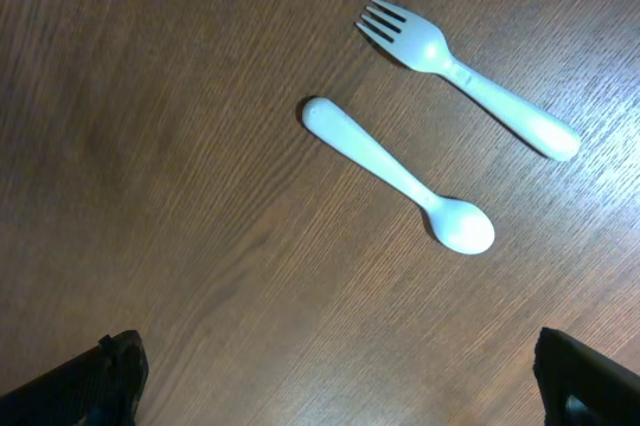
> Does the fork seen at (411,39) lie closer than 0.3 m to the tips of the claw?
Yes
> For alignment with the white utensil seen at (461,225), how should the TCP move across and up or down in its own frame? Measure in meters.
0.087 m right, 0.045 m down
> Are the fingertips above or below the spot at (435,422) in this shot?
Above
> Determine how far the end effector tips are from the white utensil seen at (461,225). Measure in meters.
0.188 m
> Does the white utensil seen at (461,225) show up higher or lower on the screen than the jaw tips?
Higher
